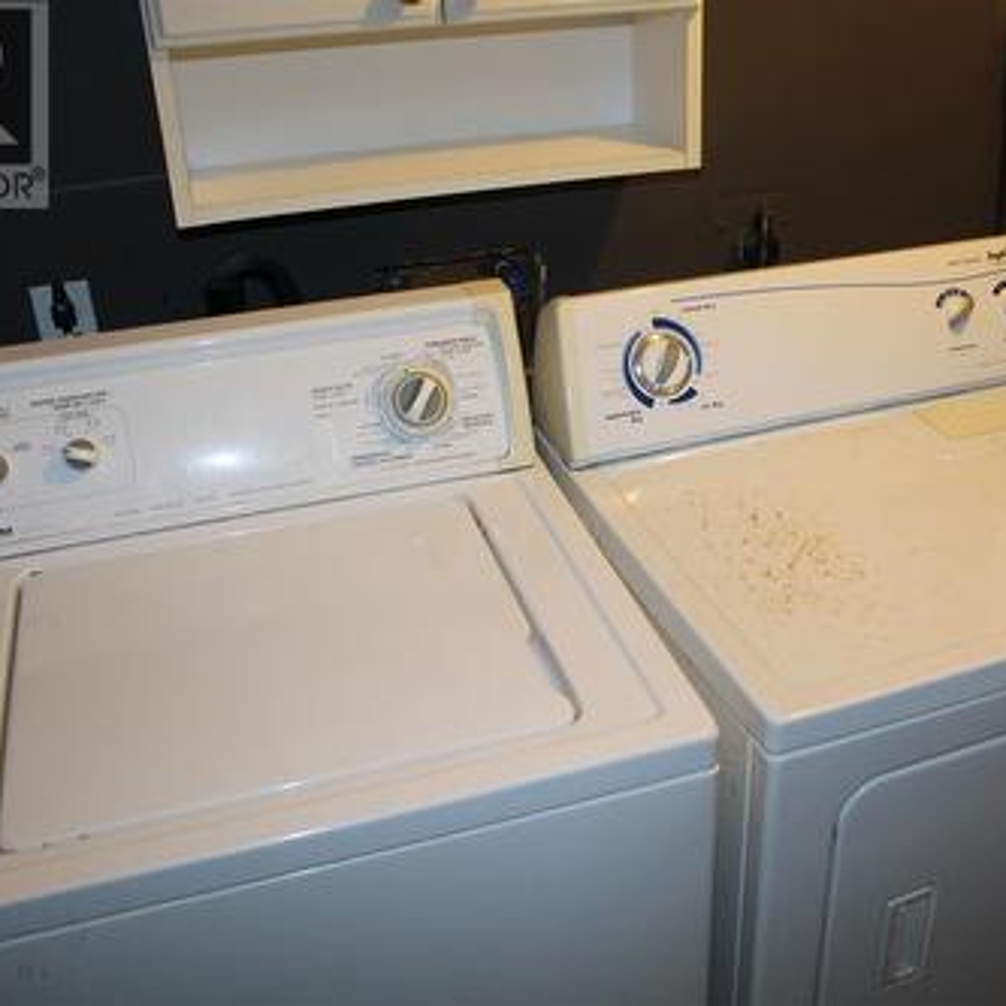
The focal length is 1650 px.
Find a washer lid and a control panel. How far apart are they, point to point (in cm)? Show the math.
Washer lid: at (264, 669), depth ≈ 156.5 cm
Control panel: at (206, 421), depth ≈ 177.1 cm
Gap in the image plane ≈ 26.8 cm
Depth gap = 177.1 - 156.5 = 20.6 cm
Total distance = sqrt(gap in the image plane^2 + depth gap^2) = sqrt(26.8^2 + 20.6^2) = 33.8 cm
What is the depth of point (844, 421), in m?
1.986
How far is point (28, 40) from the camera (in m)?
1.857
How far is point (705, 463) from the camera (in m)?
1.895
